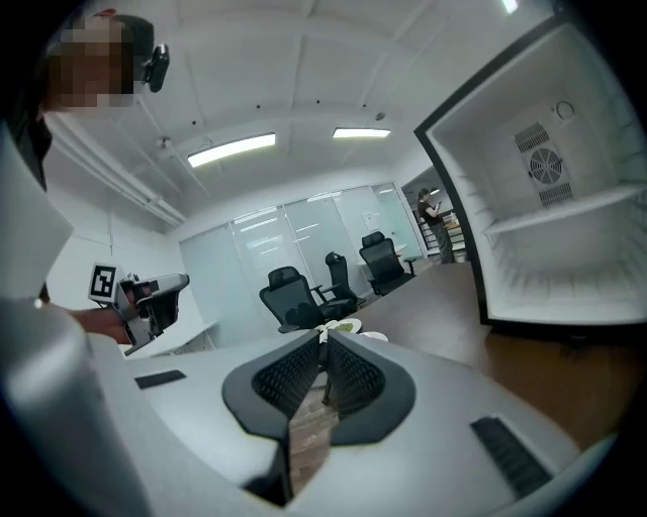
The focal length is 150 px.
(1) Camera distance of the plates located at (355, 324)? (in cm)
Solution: ~59.3 cm
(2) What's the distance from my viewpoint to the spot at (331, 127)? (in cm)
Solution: ~266.7 cm
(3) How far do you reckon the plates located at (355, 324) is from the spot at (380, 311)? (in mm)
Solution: ~142 mm
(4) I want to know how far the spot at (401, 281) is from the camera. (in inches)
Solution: ~70.9 in
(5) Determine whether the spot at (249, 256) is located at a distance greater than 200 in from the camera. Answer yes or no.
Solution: no
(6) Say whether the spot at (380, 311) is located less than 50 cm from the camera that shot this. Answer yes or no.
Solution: no
